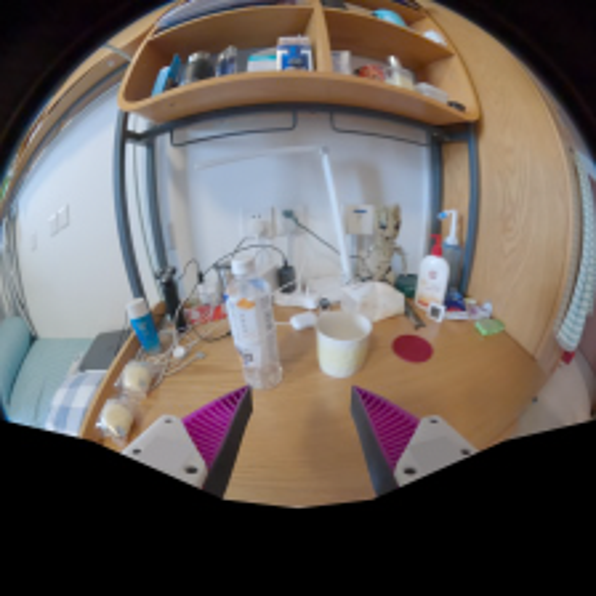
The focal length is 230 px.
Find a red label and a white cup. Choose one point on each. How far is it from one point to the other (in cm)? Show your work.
Red label: at (432, 275), depth: about 54.2 cm
White cup: at (341, 344), depth: about 36.3 cm
Gap across the image: about 31.3 cm
Depth gap = 54.2 - 36.3 = 17.9 cm
Straight-line distance = sqrt(gap across the image^2 + depth gap^2) = sqrt(31.3^2 + 17.9^2) = 36.1 cm
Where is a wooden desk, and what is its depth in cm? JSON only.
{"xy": [299, 440], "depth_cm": 29.2}
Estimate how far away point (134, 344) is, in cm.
46.2
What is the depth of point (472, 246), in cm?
50.5
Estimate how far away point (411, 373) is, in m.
0.390
